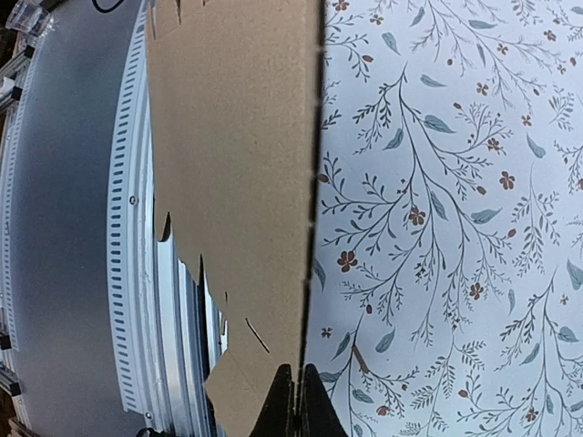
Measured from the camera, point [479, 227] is 24.4 centimetres away.
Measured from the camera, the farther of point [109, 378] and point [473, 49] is point [109, 378].
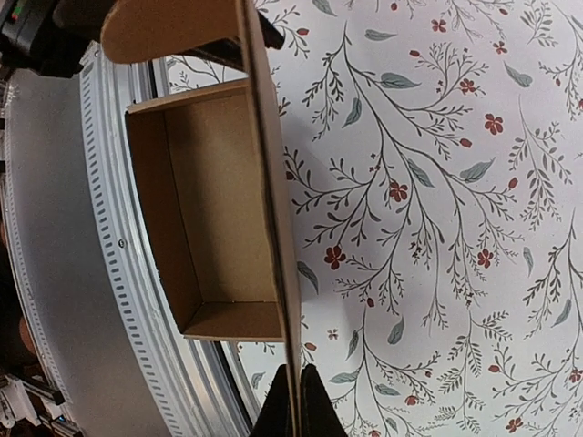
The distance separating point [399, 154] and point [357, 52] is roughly 9.4 centimetres.
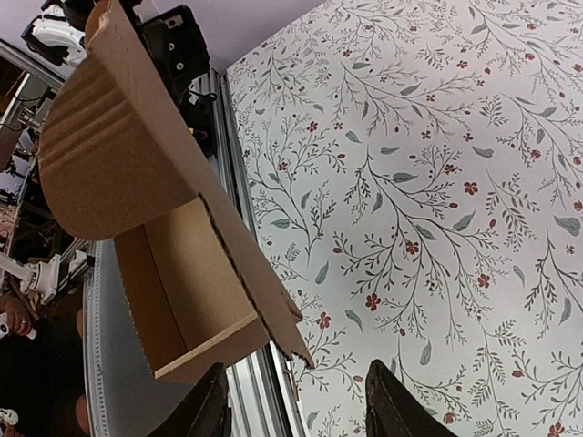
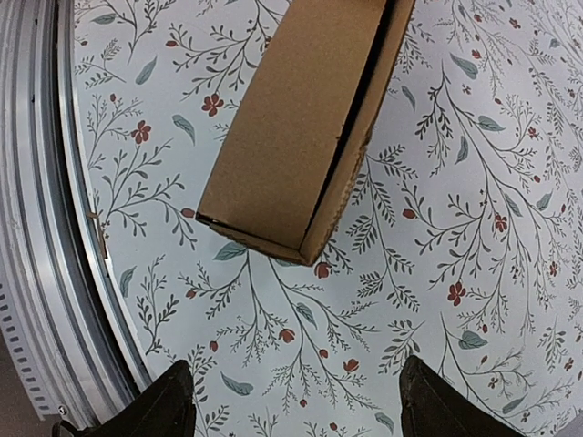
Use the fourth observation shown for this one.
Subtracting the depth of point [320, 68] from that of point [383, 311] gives 8.9 centimetres.
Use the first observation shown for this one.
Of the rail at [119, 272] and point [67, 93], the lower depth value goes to the rail at [119, 272].
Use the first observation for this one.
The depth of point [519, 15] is 23.8 centimetres.
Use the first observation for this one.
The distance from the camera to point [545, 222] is 22.6 centimetres.
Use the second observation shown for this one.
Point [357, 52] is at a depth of 23.2 centimetres.
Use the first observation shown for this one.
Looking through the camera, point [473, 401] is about 23.0 centimetres away.
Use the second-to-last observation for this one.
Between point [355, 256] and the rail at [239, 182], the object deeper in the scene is the rail at [239, 182].
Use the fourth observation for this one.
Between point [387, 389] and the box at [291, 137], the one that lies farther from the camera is point [387, 389].
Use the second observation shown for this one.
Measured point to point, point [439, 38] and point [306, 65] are 11.7 centimetres apart.
